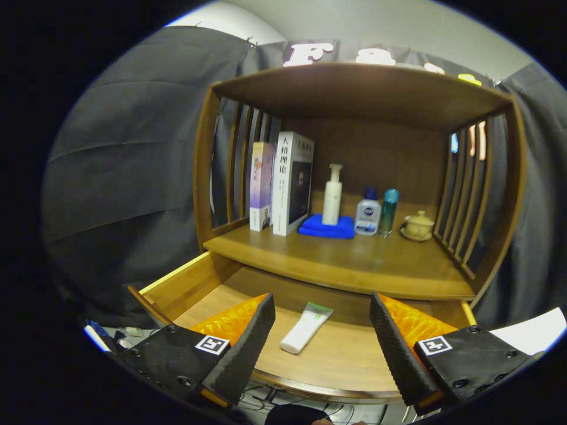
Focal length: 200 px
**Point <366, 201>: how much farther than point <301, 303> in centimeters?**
8.3 cm.

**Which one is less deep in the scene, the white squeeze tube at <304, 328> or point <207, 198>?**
The white squeeze tube at <304, 328>.

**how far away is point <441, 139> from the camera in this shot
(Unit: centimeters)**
39.8 cm.

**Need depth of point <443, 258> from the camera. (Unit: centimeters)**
31.0 cm.

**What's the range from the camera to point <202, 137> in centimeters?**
33.9 cm.

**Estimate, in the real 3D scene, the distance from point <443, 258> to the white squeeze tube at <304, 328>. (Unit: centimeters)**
33.7 cm.

